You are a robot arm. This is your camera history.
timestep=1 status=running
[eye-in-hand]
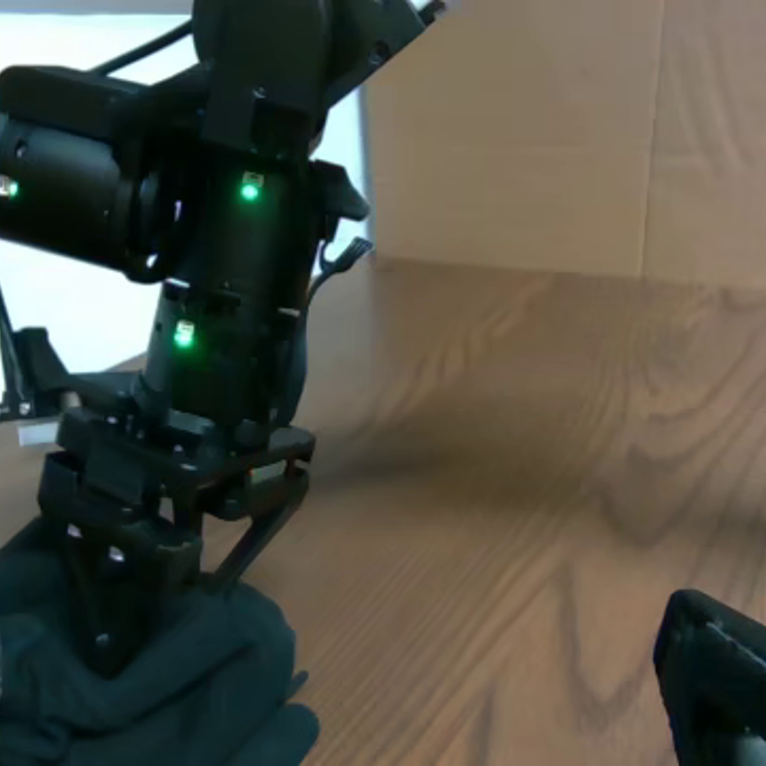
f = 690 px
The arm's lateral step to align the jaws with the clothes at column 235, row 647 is 4 cm to the left.
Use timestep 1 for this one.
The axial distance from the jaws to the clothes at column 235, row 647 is 16 cm.
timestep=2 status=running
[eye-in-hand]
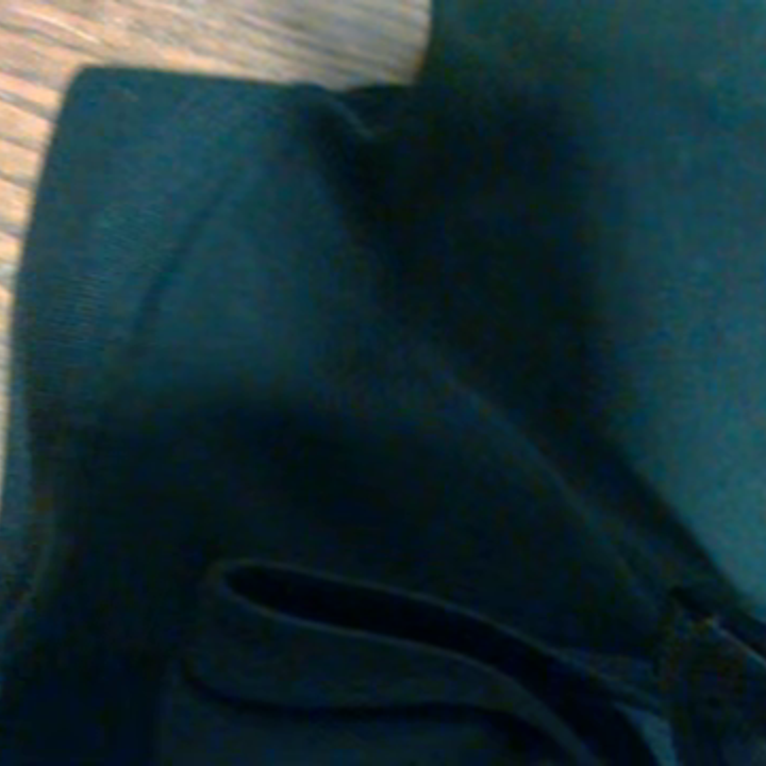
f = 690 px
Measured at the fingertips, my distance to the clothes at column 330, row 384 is 8 cm.
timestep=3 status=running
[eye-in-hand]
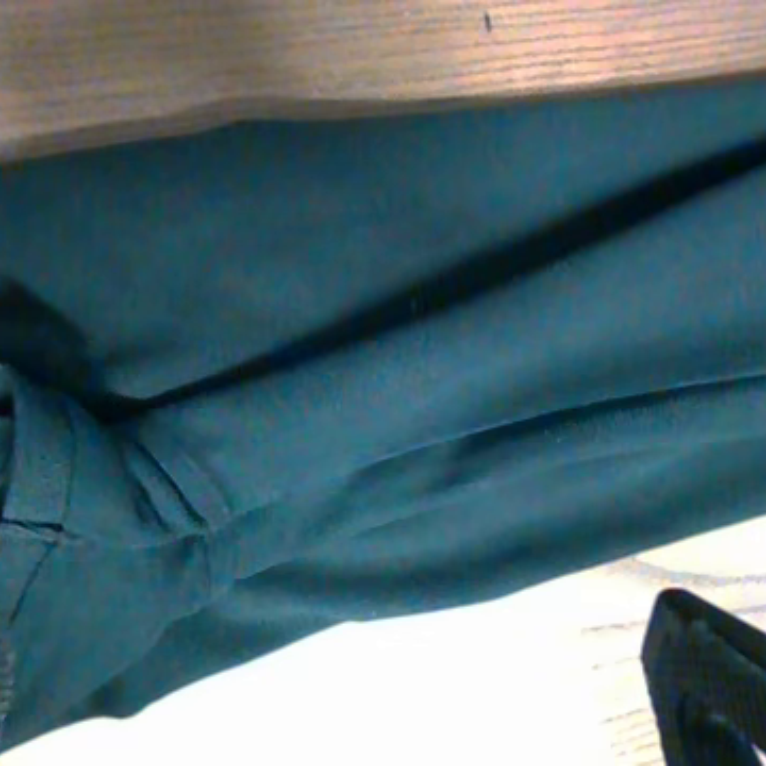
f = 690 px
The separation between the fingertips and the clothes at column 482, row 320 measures 15 cm.
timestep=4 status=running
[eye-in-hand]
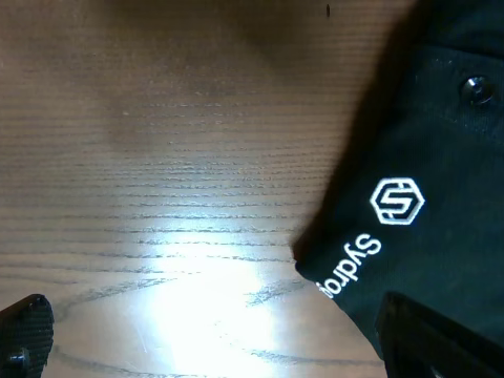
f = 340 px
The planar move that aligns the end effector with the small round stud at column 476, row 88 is 11 cm to the right and 5 cm up.
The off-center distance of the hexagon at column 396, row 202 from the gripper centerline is 9 cm to the right.
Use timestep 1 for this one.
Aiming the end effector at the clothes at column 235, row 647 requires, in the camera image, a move down.
